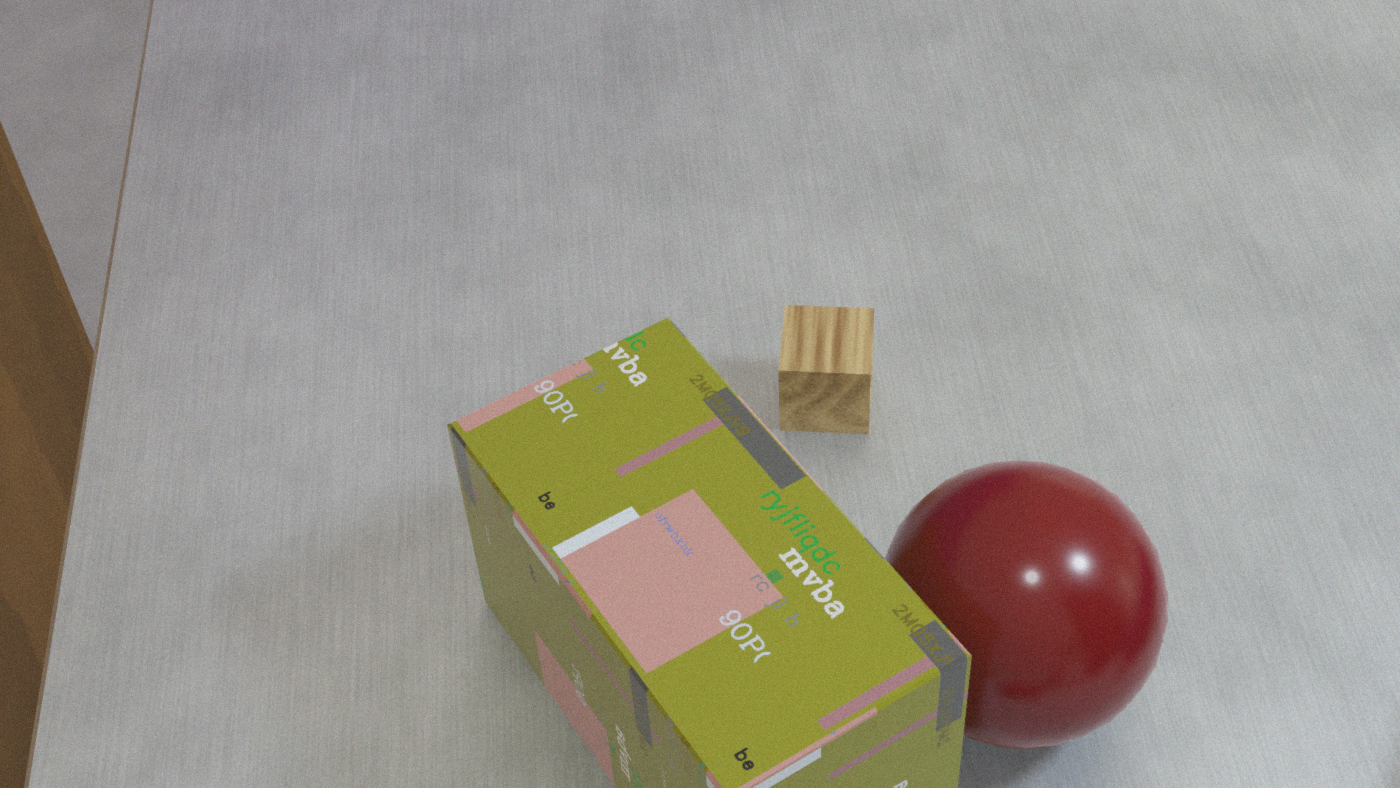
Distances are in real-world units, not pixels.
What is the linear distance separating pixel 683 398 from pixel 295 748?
13.9 centimetres

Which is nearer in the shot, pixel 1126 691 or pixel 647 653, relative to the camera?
pixel 647 653

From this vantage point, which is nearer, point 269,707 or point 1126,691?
point 1126,691

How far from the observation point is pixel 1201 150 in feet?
2.119

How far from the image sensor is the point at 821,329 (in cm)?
56.3

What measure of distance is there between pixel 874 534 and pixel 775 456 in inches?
3.45

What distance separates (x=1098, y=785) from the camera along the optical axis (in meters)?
0.490

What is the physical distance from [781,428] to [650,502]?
0.119 meters

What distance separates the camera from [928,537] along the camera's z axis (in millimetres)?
466

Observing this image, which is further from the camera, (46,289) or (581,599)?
(46,289)

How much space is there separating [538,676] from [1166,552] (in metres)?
0.175

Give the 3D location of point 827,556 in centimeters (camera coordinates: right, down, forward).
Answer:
(2.9, 3.7, 44.7)

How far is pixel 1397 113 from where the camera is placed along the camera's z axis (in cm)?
65.4

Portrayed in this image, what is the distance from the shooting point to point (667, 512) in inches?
18.00

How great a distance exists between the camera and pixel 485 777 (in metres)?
0.499

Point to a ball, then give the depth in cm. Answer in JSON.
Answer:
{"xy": [1037, 597], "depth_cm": 44.9}

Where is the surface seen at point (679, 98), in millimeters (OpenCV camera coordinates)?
(-7, -102, 675)

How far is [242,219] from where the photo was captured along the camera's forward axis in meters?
0.644
